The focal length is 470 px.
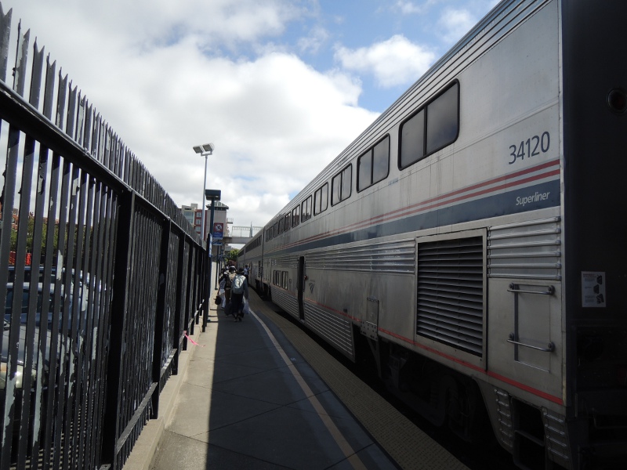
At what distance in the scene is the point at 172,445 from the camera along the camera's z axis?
14.1ft

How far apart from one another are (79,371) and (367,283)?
462 centimetres

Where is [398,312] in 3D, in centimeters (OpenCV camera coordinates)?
(98, 90, 539)

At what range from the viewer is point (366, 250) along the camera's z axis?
22.1 ft

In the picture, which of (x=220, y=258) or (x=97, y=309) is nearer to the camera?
(x=97, y=309)

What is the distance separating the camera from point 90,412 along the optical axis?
2.62 m

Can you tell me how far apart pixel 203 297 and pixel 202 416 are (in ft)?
26.7

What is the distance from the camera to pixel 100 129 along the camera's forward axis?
7.95 ft

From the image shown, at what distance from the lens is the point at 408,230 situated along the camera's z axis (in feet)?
17.1

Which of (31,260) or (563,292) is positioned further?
(563,292)

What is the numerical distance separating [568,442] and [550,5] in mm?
2965

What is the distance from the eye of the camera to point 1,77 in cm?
143

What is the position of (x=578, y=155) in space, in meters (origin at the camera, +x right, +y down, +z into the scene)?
(1.76, -0.53, 3.11)

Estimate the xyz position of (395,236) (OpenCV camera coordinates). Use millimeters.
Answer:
(989, 14, 5633)

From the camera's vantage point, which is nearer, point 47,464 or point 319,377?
point 47,464

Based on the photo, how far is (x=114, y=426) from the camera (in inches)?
116

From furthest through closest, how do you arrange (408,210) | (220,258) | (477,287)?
(220,258)
(408,210)
(477,287)

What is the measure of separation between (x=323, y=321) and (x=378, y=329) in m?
3.38

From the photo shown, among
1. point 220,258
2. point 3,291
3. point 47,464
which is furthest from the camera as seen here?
point 220,258

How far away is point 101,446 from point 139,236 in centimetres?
149

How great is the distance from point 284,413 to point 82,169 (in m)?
3.88

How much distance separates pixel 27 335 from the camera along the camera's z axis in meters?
1.83

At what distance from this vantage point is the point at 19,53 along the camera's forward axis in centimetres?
156
